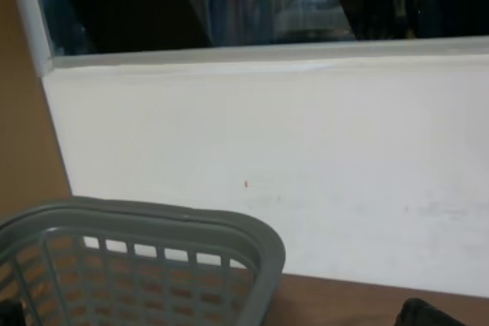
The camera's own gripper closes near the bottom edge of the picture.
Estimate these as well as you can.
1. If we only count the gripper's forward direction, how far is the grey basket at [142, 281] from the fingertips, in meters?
Roughly 0.282 m.
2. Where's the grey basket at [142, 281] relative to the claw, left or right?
Left.
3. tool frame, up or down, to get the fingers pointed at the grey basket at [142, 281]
Down.
